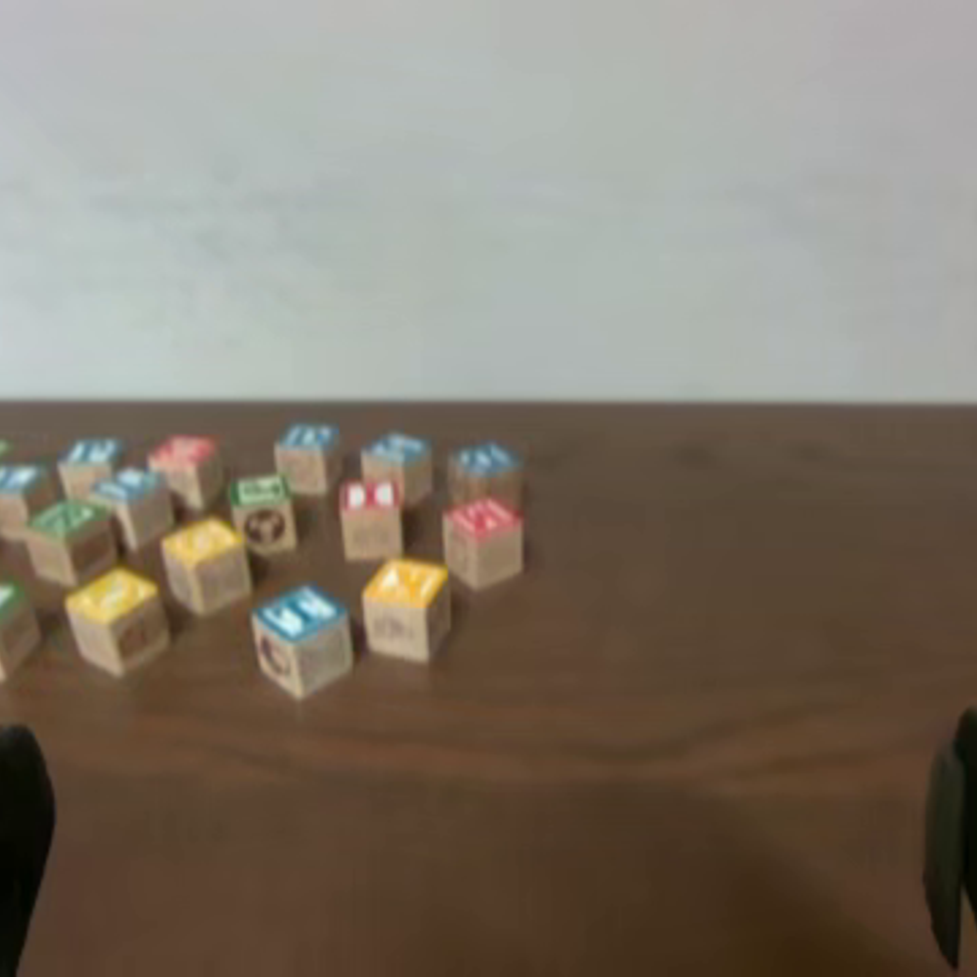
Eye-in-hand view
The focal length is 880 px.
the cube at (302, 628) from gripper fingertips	27 centimetres
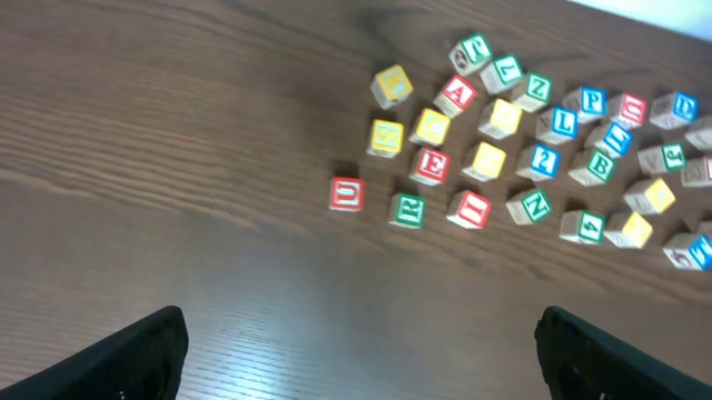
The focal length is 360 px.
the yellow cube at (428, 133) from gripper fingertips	31 centimetres
